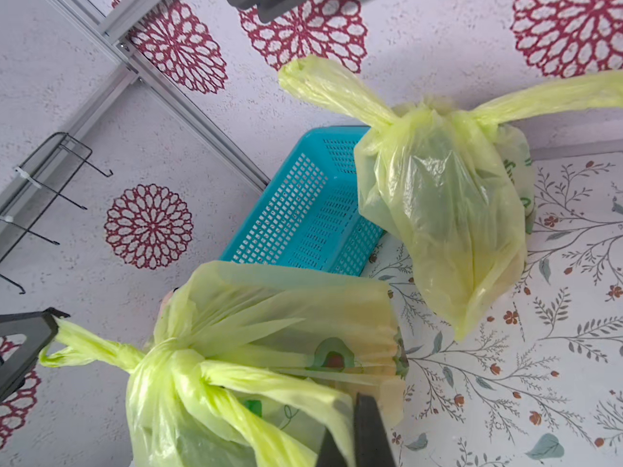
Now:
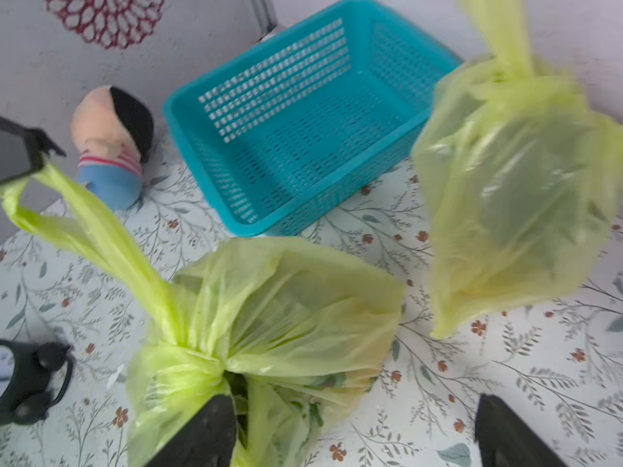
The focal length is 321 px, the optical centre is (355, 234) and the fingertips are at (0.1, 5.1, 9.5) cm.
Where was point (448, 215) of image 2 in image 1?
[408, 239]
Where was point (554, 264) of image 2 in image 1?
[490, 226]
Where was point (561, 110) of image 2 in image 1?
[419, 128]
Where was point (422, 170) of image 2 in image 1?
[376, 220]
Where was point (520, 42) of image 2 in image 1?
[377, 108]
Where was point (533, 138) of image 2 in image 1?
[409, 156]
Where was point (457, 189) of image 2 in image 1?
[398, 218]
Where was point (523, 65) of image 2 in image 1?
[388, 118]
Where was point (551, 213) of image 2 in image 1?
[457, 193]
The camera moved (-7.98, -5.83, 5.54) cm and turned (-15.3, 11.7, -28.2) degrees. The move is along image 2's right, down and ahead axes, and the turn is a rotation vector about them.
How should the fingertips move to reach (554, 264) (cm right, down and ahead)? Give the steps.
Match in image 1: (490, 226)
Lens distortion: small
Without the rotation = (490, 226) rotated by (15.3, -11.7, 28.2) degrees = (430, 192)
Shift in x = 430 - 554 = -124 px
Pixels from centre = 430 - 355 = 75 px
Depth = (focal length · move right - pixels from centre · move ahead) / shift = (321 · (-7.98) - 75 · 5.54) / (-124) = (-2561.58 - 415.5) / (-124) = -2977.08 / (-124) = 24.0 cm
Right of the camera = (x - centre x) · depth / focal length = (554 - 355) · 24.0 / 321 = 14.9 cm
Down from the camera = (y - centre y) · depth / focal length = (264 - 234) · 24.0 / 321 = 2.2 cm
From the fingertips = (right, down, depth) - fingertips = (14.9, 2.2, 24.0) - (0.1, 5.1, 9.5) = (14.8, -2.9, 14.5) cm
Would the fingertips close on that exact spot? no
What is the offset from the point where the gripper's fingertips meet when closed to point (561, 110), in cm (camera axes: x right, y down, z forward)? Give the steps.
Match in image 1: (419, 128)
Lens distortion: small
Without the rotation = (419, 128) rotated by (15.3, -11.7, 28.2) degrees = (426, 64)
Shift in x = 426 - 561 = -135 px
Pixels from centre = 426 - 355 = 71 px
Depth = (focal length · move right - pixels from centre · move ahead) / shift = (321 · (-7.98) - 71 · 5.54) / (-135) = (-2561.58 - 393.34) / (-135) = -2954.92 / (-135) = 21.9 cm
Right of the camera ≈ 14.1 cm
Down from the camera ≈ -7.9 cm
From the fingertips = (right, down, depth) - fingertips = (14.1, -7.9, 21.9) - (0.1, 5.1, 9.5) = (14.0, -13.0, 12.4) cm
Would the fingertips close on that exact spot? no
